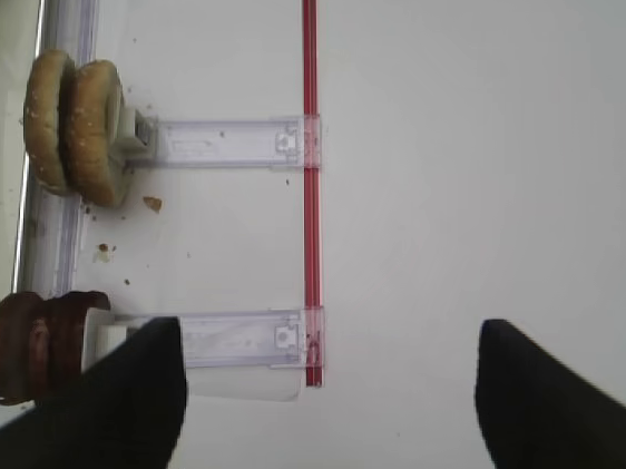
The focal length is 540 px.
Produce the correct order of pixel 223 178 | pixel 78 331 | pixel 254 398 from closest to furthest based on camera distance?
pixel 78 331 → pixel 254 398 → pixel 223 178

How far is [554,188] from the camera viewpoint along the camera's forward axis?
39.0 cm

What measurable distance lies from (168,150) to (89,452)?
0.33 metres

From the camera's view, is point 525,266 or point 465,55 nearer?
point 525,266

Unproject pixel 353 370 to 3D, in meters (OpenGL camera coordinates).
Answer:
(0.027, -0.090, -0.364)

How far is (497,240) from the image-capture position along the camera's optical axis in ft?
1.25

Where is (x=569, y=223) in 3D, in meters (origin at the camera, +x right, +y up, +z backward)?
(0.184, 0.008, -0.385)

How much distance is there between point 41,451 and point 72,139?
0.883 feet

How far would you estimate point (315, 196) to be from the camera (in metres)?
0.39

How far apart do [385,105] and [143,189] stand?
18.5 centimetres

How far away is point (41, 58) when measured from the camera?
0.996ft

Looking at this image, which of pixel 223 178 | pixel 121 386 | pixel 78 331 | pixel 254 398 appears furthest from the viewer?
pixel 223 178

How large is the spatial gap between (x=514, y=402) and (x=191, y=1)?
394mm

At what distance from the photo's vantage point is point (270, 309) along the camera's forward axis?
0.37 metres

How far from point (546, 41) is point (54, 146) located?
0.35 metres

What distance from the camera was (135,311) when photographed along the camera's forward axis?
36.8 centimetres

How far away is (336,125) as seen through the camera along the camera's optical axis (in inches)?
15.54

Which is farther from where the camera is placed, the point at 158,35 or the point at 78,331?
the point at 158,35

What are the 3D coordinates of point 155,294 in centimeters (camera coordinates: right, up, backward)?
(-10.5, -4.0, -37.0)

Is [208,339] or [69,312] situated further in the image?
[208,339]

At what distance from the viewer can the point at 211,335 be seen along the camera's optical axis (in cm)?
36.6

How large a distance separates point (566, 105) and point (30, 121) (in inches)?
14.13

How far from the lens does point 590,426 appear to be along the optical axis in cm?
7.7
